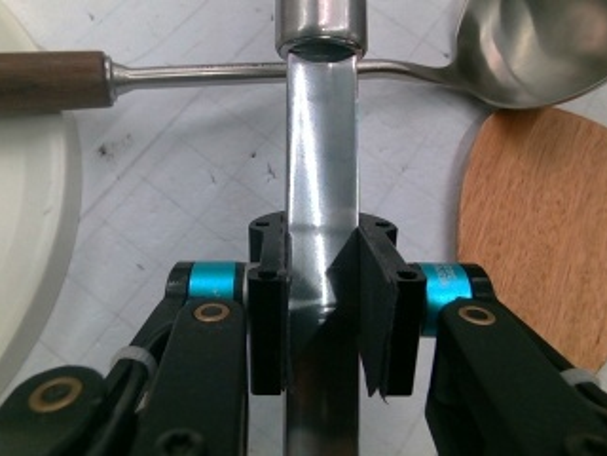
From the camera, how far is pixel <368, 177> (centimetres)? No need to be exact. Number only.
15

Along the viewing direction, how far away is pixel <36, 310> (centimetres)? No need to be exact. Number only.
12

Give the depth of the ladle at <560, 48> relative to the camera. (Unit: centimetres) No need to be exact. Number only.
14

If you measured straight from pixel <192, 202> to the ladle at <560, 48> with a ruler, what would you get (centimetres)? No need to be exact. Number only.
14

the camera and pixel <192, 202> more than 7 cm apart? Answer yes or no.
yes

Find the depth of pixel <367, 255>. (Unit: centimetres) No need to be exact. Number only.
9

how far away is pixel <36, 310> from pixel <367, 255>
(Unit: centimetres) No need to be exact. Number only.
10

Who's closer to the camera, pixel <408, 111> or pixel <317, 246>?
pixel <317, 246>

